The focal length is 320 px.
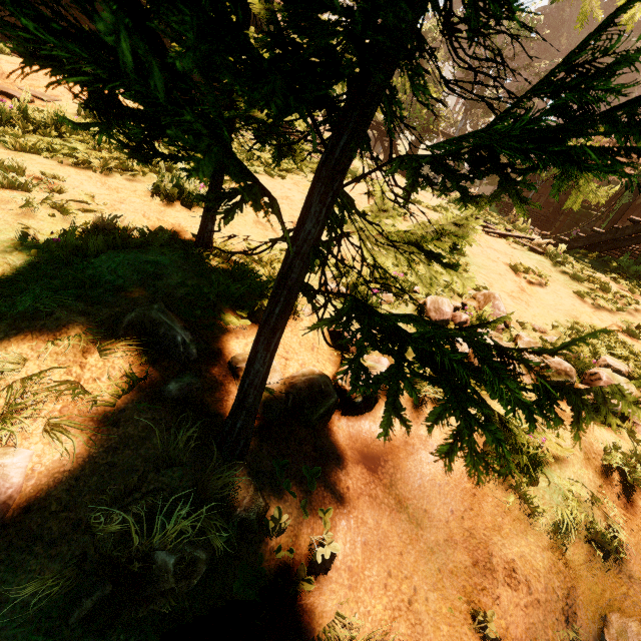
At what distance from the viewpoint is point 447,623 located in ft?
6.13

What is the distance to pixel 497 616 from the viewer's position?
2023mm

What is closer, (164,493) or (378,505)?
(164,493)

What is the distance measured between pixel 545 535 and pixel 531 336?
258cm

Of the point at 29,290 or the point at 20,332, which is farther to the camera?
the point at 29,290

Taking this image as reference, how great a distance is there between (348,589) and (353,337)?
4.97 feet

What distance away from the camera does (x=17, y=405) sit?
1.47 m

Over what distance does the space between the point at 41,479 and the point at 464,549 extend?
97.5 inches

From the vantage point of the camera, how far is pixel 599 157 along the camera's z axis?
0.73 meters

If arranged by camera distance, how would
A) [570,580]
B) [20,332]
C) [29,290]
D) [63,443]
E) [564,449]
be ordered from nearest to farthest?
1. [63,443]
2. [20,332]
3. [29,290]
4. [570,580]
5. [564,449]

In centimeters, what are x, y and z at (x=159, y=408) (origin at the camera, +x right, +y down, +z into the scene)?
(-85, 46, 170)

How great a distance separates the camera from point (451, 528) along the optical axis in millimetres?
2277

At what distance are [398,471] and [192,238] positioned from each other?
9.84 feet

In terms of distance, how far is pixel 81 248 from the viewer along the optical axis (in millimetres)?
2506

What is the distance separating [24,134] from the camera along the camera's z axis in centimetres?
402

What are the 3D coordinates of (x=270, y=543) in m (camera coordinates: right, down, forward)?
(-0.25, 1.11, 1.60)

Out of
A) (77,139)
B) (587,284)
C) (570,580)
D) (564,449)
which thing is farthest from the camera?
(587,284)

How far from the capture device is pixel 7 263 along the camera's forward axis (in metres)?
2.26

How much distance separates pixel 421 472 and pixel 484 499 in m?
0.54

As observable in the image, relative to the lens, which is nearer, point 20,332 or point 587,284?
point 20,332

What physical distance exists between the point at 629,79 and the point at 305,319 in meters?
72.8

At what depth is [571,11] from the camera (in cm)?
5094

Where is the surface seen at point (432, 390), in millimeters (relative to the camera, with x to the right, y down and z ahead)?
(1051, 655, 3016)
